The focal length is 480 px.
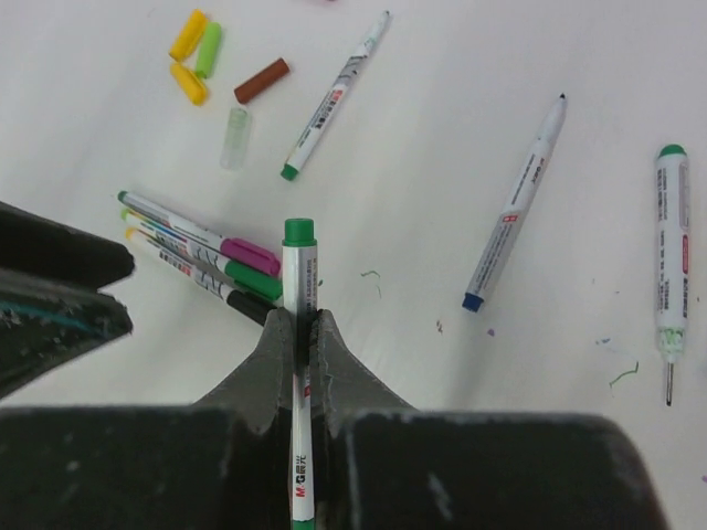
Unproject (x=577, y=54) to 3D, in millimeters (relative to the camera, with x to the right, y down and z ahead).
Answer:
(126, -120, 283)

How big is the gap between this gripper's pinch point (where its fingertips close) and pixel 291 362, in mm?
50

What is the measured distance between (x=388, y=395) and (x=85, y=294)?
4.22 inches

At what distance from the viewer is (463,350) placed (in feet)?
0.846

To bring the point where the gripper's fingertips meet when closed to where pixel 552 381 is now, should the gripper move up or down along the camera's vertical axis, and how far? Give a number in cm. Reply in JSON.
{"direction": "down", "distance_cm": 4.0}

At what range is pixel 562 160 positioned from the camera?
0.885 ft

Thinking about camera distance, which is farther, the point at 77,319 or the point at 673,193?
the point at 673,193

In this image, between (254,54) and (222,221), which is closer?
(222,221)

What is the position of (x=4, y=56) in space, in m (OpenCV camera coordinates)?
(-0.329, -0.197, 0.419)

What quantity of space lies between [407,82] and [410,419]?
30.0 cm

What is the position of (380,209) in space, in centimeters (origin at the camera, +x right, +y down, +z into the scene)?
(1.5, -3.3, 28.9)

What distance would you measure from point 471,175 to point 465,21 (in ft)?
0.344

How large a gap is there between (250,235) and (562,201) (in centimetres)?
18.3

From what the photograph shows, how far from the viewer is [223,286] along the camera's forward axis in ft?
0.952

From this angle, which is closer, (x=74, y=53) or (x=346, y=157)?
(x=346, y=157)

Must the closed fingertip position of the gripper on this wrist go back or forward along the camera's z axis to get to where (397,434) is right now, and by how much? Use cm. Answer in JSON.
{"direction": "back", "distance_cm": 11.5}

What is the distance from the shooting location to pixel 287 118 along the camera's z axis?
1.054ft

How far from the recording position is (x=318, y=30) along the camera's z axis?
13.12 inches

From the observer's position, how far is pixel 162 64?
1.192 ft

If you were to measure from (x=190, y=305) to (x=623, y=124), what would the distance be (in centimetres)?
27.2

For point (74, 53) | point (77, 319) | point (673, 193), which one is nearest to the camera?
point (77, 319)

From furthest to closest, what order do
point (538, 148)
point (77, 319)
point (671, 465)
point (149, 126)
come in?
point (149, 126) > point (538, 148) > point (671, 465) > point (77, 319)

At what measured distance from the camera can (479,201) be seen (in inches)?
10.83

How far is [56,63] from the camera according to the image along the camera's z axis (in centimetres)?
39.7

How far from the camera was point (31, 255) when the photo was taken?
0.572 feet

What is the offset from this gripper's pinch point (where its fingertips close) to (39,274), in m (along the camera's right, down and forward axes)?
(-0.109, -0.014, 0.029)

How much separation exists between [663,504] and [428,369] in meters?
0.115
